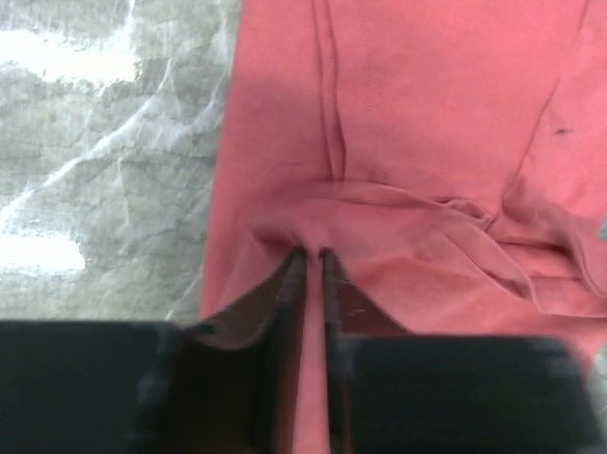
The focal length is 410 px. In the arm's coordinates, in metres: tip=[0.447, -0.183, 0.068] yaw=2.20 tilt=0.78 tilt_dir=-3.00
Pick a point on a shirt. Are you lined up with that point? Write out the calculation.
Shirt: pixel (436, 81)
Going straight down, the gripper lands at: (286, 233)
Gap right in the image: about 0.081 m
Gap up in the image: about 0.069 m
Image right, in the arm's axes = (cos(yaw), sin(yaw)) = (cos(2.20), sin(2.20)) = (-0.589, 0.808)
Image up, in the arm's axes = (-sin(yaw), cos(yaw)) = (-0.808, -0.589)
Move = gap right * image right + gap up * image up = 0.081 * (-0.589, 0.808) + 0.069 * (-0.808, -0.589) = (-0.103, 0.025) m
Goal = tip + move = (0.447, -0.183) + (-0.103, 0.025) = (0.344, -0.158) m
Distance to move = sqrt((-0.103)^2 + 0.025^2) = 0.106 m
Lined up (within 0.02 m)? 0.106 >= 0.02, so no
